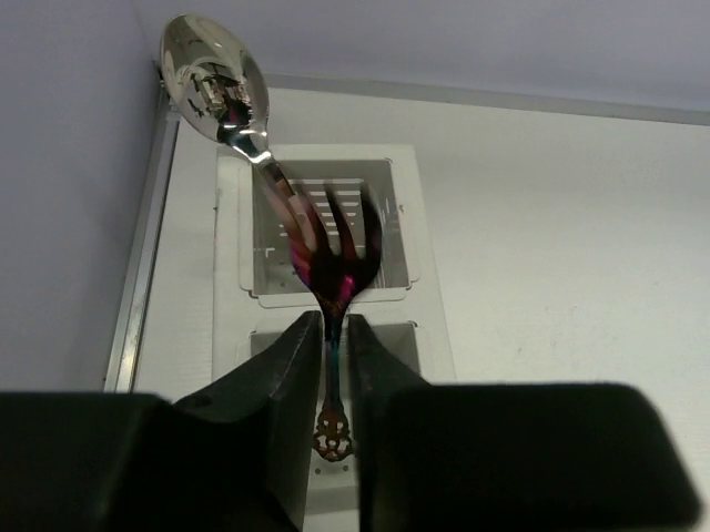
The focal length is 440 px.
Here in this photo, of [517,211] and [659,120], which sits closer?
[517,211]

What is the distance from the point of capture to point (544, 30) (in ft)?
1.322

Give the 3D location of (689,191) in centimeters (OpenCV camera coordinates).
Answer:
(33.8, -8.2, 42.7)

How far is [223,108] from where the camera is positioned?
19.1 cm

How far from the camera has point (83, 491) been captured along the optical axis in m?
0.030

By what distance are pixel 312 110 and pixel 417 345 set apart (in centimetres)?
29.2

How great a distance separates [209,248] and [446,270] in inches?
7.62

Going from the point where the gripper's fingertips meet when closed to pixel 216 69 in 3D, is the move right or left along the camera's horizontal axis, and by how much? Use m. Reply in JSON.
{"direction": "left", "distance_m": 0.050}

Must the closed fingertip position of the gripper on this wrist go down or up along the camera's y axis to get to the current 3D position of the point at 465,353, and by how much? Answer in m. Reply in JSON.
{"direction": "down", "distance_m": 0.045}

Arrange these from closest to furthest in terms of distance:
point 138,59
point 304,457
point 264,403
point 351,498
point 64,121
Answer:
point 264,403, point 304,457, point 351,498, point 64,121, point 138,59

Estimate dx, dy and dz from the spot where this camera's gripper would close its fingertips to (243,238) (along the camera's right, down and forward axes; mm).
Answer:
(-45, -33, 55)

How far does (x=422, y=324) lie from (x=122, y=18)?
352 mm

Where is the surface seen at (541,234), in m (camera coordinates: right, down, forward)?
(0.171, -0.035, 0.386)

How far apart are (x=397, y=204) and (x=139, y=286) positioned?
0.225m

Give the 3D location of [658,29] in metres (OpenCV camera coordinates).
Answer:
(0.291, -0.230, 0.405)

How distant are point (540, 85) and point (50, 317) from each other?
0.489 metres

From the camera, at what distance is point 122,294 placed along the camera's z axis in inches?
13.59

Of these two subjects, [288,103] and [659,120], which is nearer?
[288,103]

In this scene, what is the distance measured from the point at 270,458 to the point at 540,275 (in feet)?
1.161

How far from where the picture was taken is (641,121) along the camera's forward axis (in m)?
0.457

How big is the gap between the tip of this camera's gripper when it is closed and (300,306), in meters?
0.051

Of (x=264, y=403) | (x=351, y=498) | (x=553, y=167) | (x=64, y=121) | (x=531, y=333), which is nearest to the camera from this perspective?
(x=264, y=403)

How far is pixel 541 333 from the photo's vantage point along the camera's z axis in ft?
1.146

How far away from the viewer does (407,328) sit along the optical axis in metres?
0.204

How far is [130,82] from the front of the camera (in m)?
0.367

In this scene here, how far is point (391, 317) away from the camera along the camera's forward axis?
0.201 metres
